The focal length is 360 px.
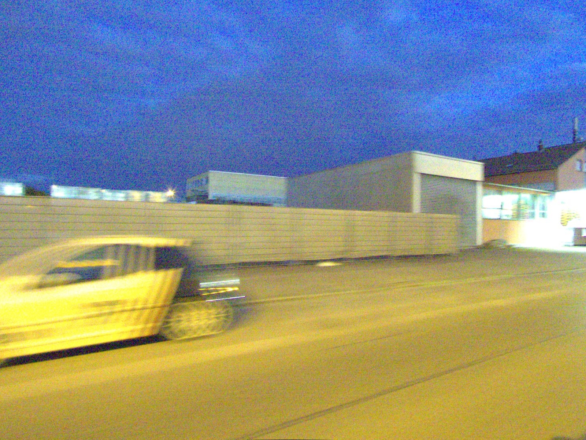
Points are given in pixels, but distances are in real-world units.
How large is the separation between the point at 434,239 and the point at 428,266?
4.07m

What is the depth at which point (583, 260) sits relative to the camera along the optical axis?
58.5 feet

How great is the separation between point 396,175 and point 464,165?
5193 mm

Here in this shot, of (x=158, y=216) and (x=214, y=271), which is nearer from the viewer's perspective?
(x=214, y=271)

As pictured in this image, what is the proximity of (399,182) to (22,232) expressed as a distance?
61.4 feet

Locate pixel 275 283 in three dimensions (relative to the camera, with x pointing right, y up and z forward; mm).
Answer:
(-444, -1616, 9575)

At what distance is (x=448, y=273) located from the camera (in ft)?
40.2

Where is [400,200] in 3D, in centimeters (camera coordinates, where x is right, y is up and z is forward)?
(653, 114, 2181)

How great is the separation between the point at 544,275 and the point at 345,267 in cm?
692

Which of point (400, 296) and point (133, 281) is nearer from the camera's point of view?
point (133, 281)

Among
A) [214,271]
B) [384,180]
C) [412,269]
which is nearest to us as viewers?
[214,271]

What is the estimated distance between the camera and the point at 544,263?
1660 cm

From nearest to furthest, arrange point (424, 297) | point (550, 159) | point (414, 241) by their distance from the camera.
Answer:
point (424, 297) < point (414, 241) < point (550, 159)

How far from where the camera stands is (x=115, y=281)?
4.44 meters

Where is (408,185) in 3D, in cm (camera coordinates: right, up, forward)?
(685, 195, 2133)

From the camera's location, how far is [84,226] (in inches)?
385

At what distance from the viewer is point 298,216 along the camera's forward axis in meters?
13.4

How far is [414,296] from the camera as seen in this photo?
8.41 metres

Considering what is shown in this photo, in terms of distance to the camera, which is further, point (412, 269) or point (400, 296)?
point (412, 269)

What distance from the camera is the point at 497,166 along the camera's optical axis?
4678 cm

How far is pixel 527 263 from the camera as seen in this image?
53.5 ft

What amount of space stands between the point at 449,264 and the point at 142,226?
11.7m

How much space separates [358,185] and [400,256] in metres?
8.62
